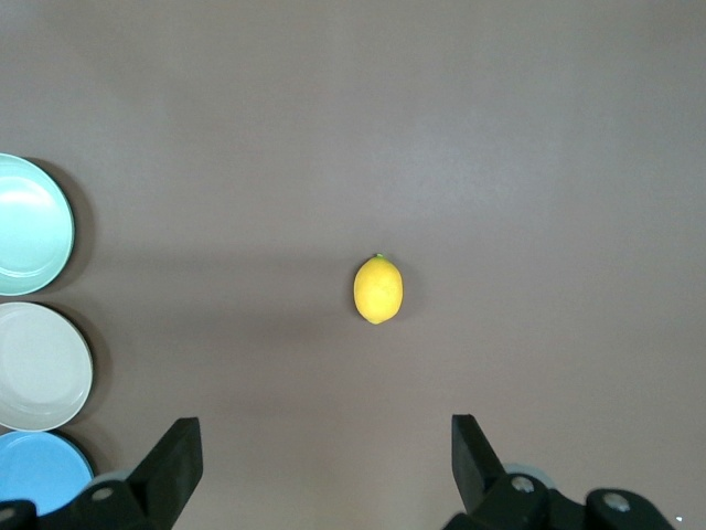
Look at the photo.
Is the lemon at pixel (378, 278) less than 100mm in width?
yep
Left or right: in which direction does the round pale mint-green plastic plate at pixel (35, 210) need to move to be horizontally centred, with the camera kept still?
right
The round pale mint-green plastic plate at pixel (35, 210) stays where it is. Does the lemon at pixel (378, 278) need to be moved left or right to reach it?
left
